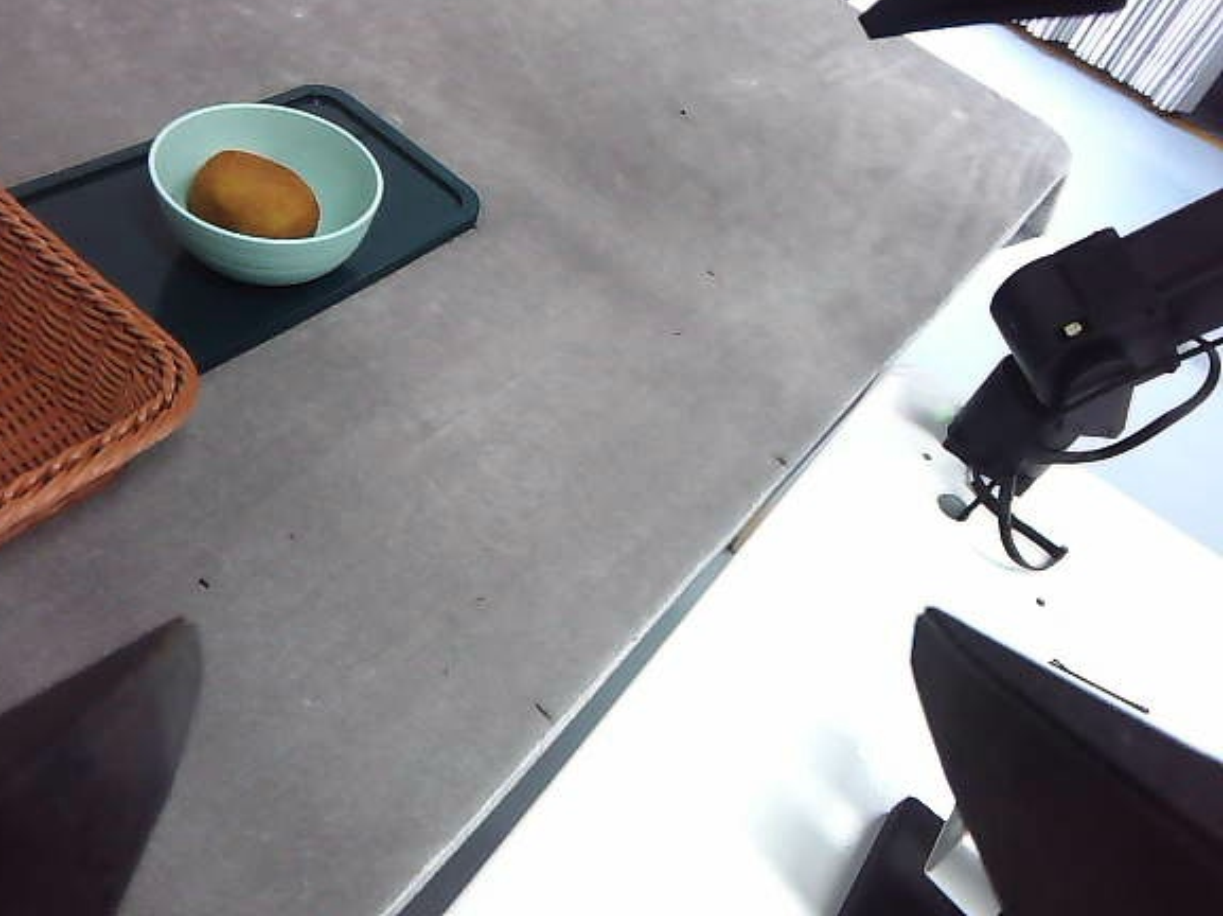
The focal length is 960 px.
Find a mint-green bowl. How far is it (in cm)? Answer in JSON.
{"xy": [335, 164], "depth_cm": 56.8}
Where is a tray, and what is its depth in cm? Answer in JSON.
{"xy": [100, 206], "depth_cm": 55.3}
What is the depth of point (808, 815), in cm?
42.3
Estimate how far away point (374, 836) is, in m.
0.374
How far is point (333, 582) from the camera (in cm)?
43.9
